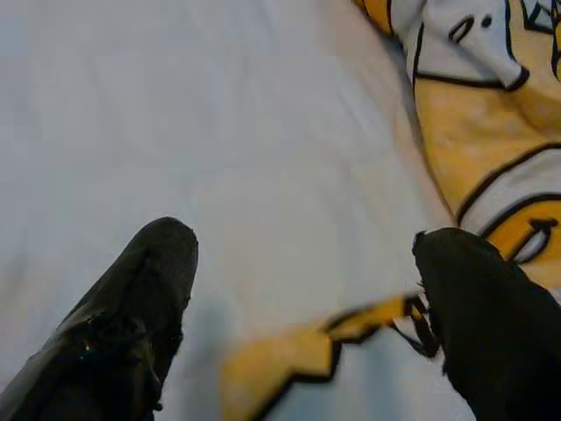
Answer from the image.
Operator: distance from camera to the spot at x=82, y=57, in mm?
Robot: ~239 mm
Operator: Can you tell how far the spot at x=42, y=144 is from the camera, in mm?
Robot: ~201 mm
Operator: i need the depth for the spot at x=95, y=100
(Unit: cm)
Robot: ~22.4 cm
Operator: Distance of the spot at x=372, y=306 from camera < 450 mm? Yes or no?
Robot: yes
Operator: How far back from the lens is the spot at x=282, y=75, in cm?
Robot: ~27.6 cm
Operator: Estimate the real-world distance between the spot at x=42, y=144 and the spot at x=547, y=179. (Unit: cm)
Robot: ~29.9 cm
